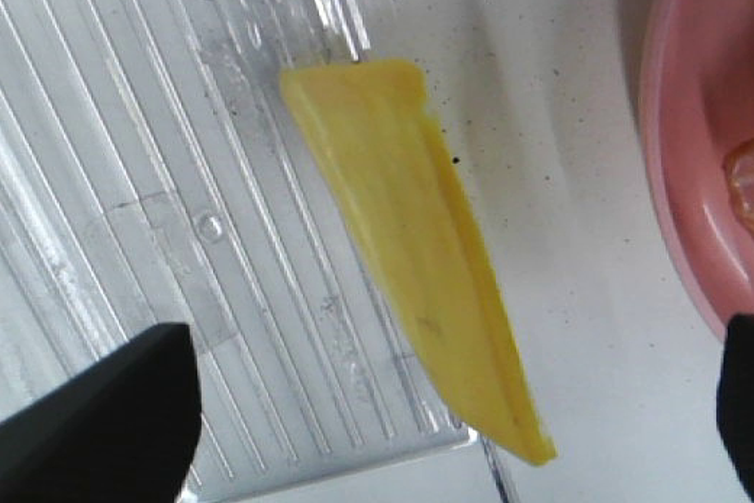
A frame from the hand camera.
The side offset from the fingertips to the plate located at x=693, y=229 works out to 63 millimetres to the right.
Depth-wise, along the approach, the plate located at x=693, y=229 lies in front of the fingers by 71 millimetres.
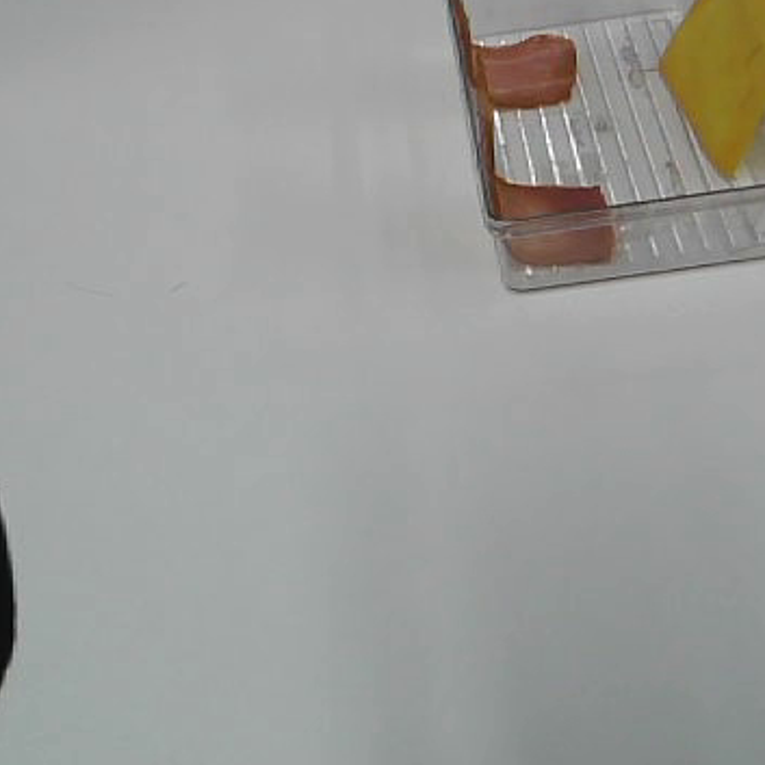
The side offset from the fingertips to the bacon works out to 52 millimetres to the right.
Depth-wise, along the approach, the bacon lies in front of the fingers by 436 millimetres.
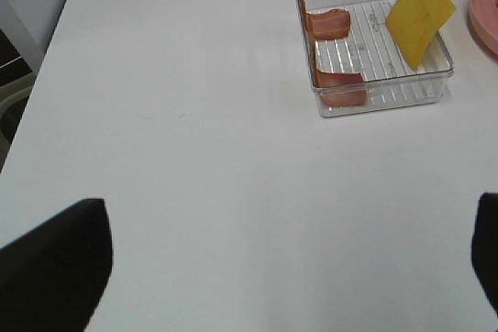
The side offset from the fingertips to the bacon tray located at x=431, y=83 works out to 138 millimetres to the right.
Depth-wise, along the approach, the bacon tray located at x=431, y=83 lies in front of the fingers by 310 millimetres.
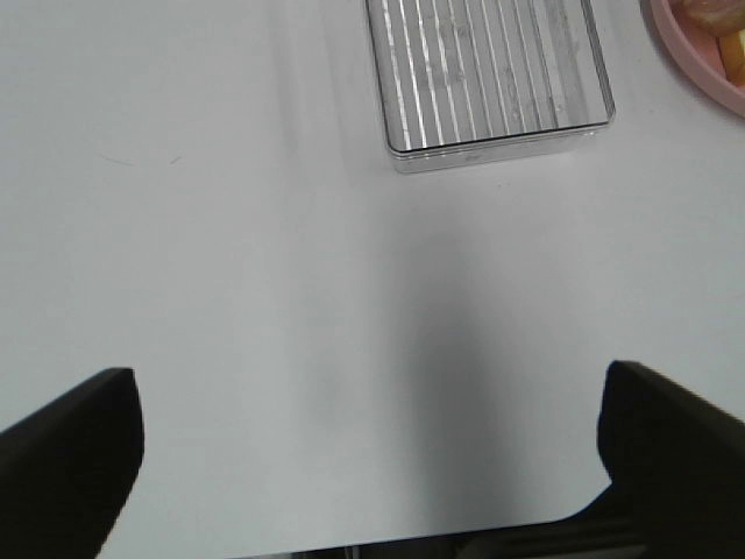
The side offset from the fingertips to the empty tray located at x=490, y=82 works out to 87 millimetres to the right.
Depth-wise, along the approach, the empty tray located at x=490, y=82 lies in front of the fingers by 310 millimetres.
